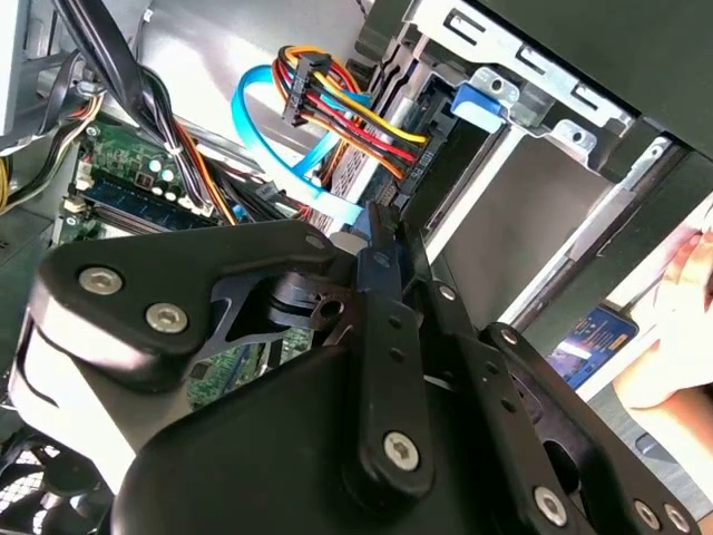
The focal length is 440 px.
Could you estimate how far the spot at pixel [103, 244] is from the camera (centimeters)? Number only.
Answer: 7.8
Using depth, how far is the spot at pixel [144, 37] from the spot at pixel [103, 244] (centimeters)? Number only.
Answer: 25.1
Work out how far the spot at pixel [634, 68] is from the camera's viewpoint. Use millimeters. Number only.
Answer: 128
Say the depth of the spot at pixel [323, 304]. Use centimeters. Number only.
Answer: 11.2
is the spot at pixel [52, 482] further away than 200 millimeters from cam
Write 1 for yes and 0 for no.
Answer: 1
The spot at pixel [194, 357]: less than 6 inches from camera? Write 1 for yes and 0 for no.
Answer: 1
